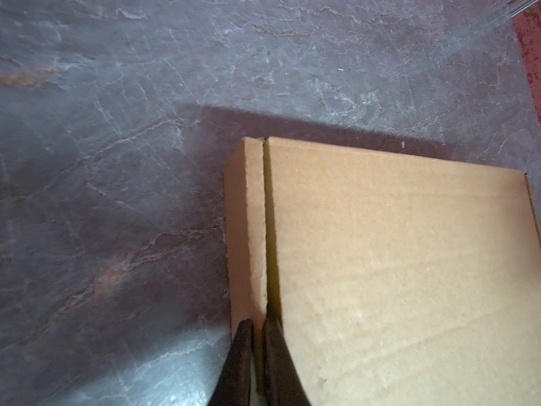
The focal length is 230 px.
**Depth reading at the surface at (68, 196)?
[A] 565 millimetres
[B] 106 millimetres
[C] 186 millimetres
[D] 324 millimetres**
B

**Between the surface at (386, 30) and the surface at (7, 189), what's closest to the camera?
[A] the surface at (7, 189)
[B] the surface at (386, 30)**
A

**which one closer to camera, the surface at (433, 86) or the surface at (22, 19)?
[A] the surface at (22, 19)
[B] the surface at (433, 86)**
A

